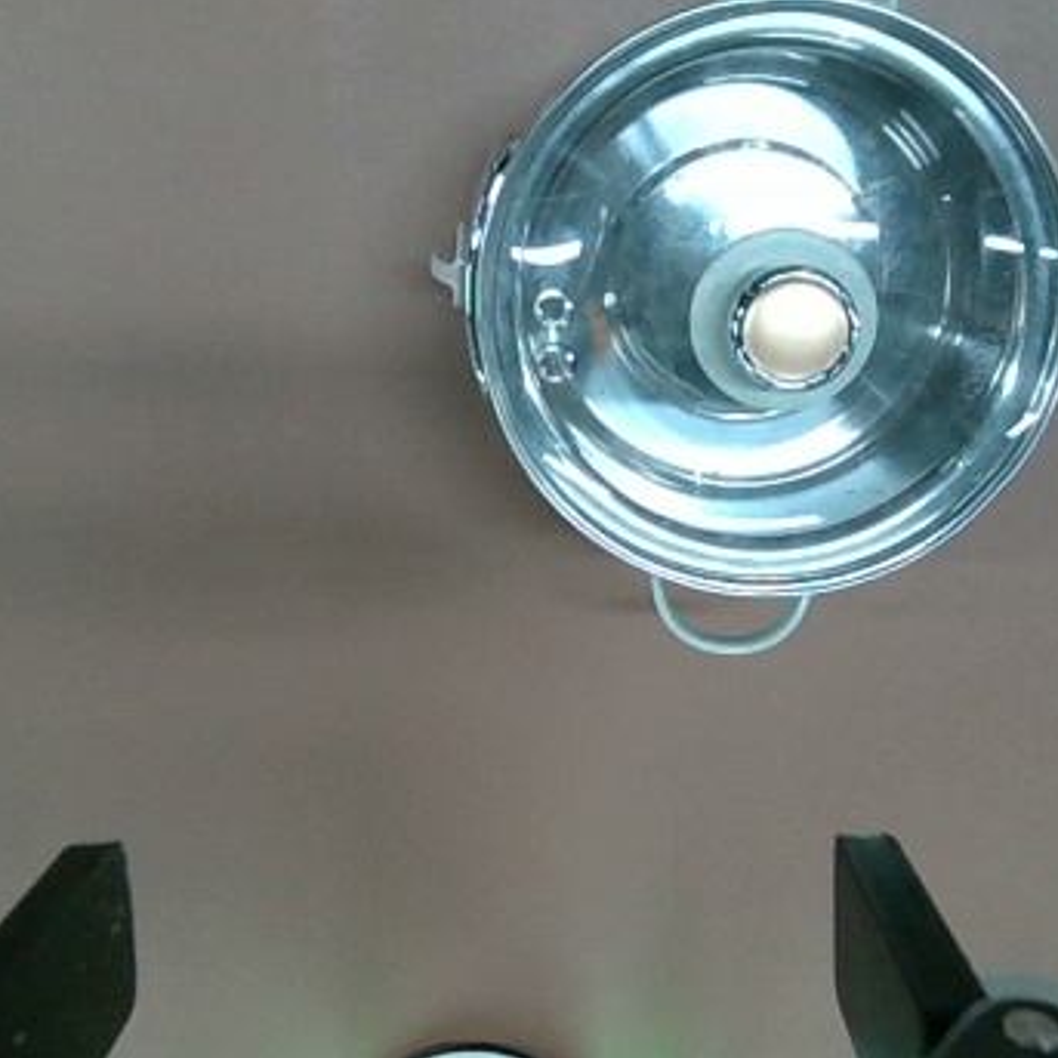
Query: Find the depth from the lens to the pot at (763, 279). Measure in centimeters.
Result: 42.7 cm
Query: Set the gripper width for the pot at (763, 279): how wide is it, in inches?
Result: 9.4 in
